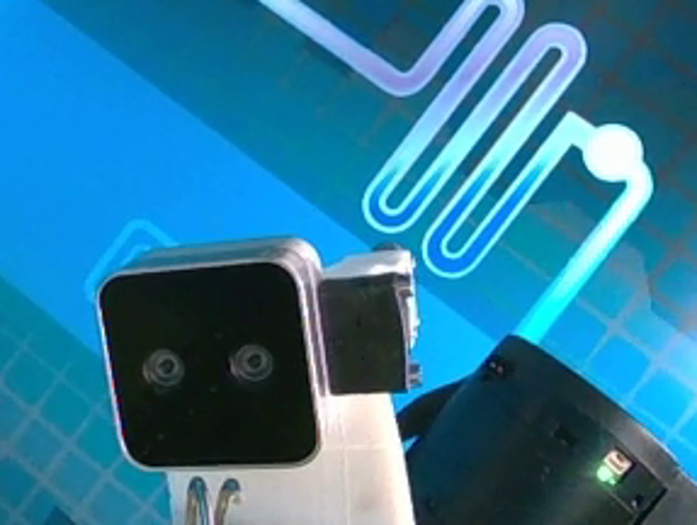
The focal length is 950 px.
Who is nearer to the camera, pixel (365, 484) or pixel (30, 108)? pixel (365, 484)
What is the distance between the camera and pixel (499, 57)? A rough figure will do. Don't use digits. seventy centimetres
Camera-to-pixel (479, 212) range? A rough figure will do. Don't use digits. seventy centimetres
